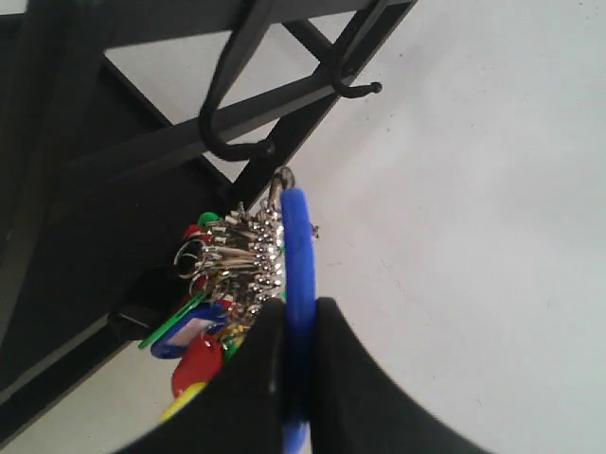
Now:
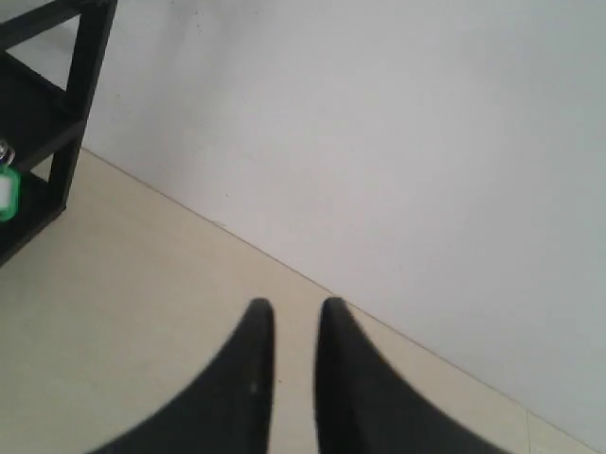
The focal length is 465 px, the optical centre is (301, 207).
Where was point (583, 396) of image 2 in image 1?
out of view
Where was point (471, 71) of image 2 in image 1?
out of view
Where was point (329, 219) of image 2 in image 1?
[480, 379]
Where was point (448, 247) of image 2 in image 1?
out of view
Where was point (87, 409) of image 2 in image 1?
out of view
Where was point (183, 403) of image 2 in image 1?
on the gripper
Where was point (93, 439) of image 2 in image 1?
out of view
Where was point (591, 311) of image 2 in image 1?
out of view
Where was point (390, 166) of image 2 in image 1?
[596, 333]
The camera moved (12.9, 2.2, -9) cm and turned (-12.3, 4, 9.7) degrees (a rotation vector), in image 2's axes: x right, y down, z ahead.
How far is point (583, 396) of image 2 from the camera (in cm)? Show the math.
In image 1: out of view, so can't triangulate
Depth by eye ≈ 69.9 cm
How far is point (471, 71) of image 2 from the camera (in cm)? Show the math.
In image 1: out of view, so can't triangulate
Depth by eye ≈ 41.2 cm
